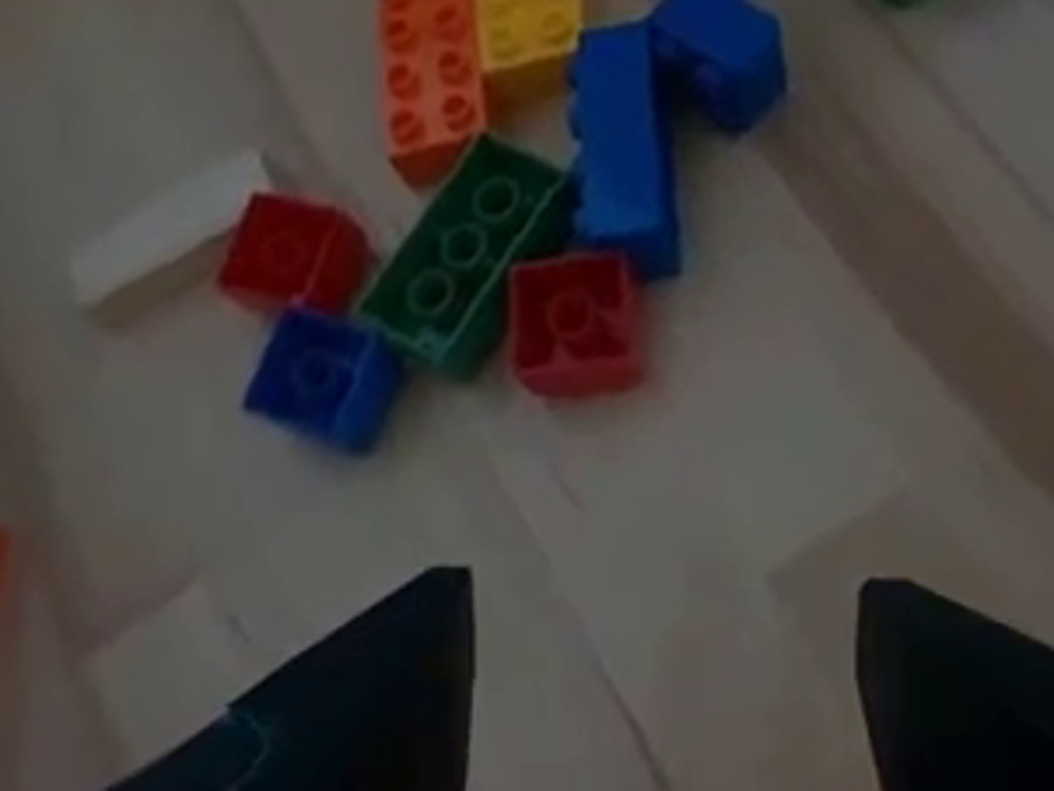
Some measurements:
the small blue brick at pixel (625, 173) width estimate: 2.5 centimetres.
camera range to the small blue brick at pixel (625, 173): 29.7 centimetres.
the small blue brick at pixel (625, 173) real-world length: 6.6 centimetres.
